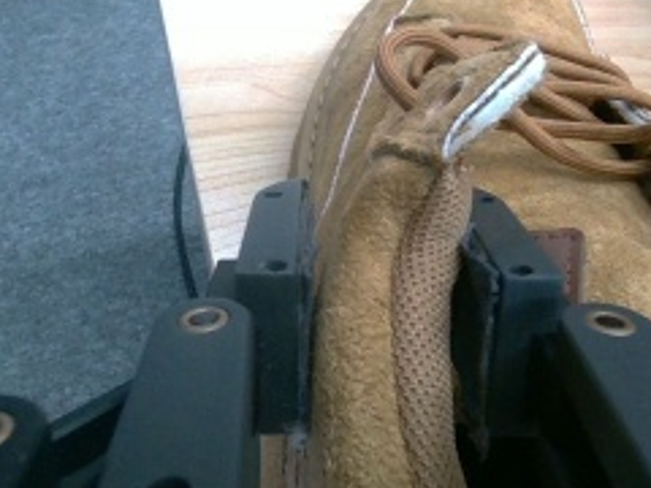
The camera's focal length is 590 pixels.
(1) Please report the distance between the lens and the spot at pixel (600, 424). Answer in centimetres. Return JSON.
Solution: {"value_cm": 6.1}
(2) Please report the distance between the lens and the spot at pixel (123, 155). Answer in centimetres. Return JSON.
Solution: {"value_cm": 90.7}
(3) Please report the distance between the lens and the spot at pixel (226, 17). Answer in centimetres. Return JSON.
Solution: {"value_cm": 26.3}
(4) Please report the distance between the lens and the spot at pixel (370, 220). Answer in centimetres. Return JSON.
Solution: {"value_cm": 8.6}
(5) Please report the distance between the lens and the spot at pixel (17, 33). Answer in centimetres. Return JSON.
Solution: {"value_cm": 95.3}
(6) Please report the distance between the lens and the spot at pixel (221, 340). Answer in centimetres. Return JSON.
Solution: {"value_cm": 7.2}
